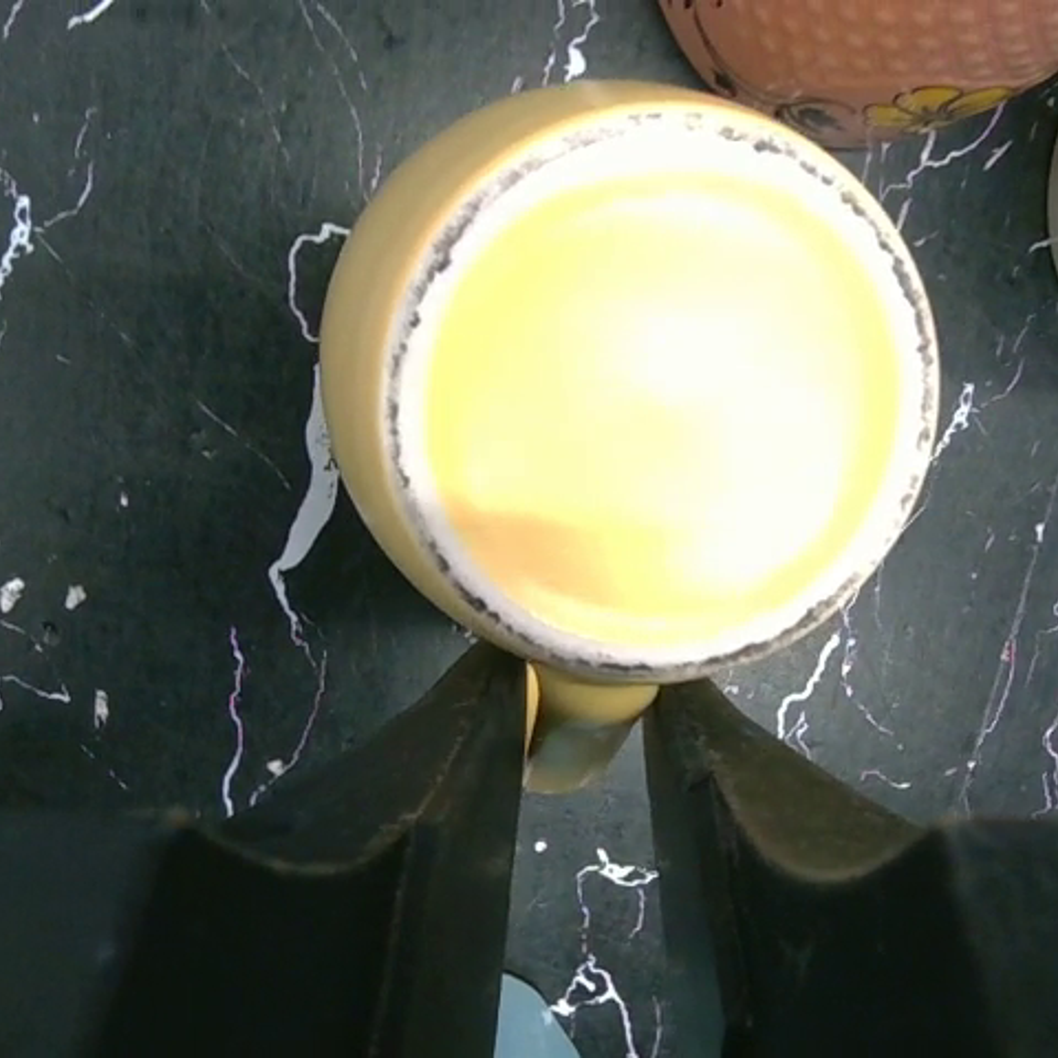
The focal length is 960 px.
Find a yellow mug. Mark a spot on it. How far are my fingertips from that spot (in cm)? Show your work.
Where the fingertips would meet: at (580, 652), depth ≈ 14.9 cm
Yellow mug: at (660, 375), depth ≈ 10.0 cm
Ahead = object depth - fingertip depth = 10.0 - 14.9 = -4.9 cm
Right of the fingertips ≈ 0.9 cm
Down from the fingertips ≈ -3.5 cm
Straight-line distance = √(ahead² + right² + down²) = √((-4.9)² + 0.9² + (-3.5)²) = 6.1 cm
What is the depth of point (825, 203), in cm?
10.0
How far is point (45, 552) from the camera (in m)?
0.185
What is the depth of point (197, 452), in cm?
18.5
